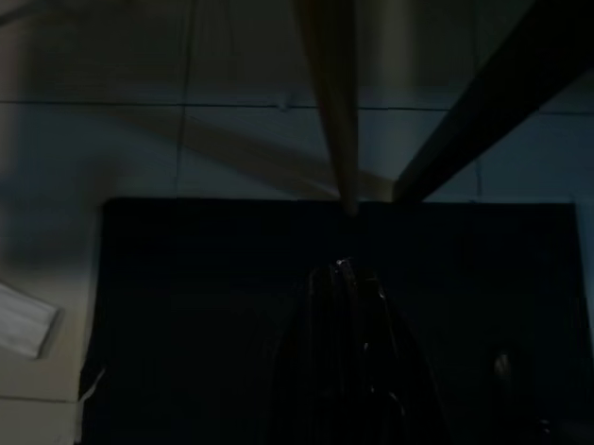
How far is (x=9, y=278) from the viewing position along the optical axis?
0.737m

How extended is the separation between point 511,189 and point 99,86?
87.1cm

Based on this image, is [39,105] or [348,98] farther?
[39,105]

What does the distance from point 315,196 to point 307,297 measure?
0.647m

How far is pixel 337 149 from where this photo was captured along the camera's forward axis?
49.8 centimetres

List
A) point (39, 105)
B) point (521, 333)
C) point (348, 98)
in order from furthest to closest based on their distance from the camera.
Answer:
point (39, 105), point (521, 333), point (348, 98)

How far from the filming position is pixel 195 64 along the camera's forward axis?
2.684ft

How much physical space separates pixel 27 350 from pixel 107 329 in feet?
0.498

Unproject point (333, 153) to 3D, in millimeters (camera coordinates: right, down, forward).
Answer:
(49, -92, 515)

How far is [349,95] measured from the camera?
0.412 meters

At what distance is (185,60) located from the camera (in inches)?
32.43

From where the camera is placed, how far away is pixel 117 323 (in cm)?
71.0

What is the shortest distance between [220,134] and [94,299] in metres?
0.394

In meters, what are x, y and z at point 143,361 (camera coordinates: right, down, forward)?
(-0.278, 0.251, 0.697)

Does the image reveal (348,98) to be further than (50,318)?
No

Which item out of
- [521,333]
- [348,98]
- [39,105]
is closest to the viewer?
[348,98]

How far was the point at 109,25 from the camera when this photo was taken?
0.863 m

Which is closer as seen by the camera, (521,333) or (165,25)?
(521,333)

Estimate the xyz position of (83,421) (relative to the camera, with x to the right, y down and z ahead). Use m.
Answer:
(-0.379, 0.354, 0.686)

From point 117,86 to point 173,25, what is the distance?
183 mm

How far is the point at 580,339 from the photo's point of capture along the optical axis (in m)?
0.664

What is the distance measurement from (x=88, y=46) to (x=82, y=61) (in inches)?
1.49

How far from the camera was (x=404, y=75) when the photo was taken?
777mm
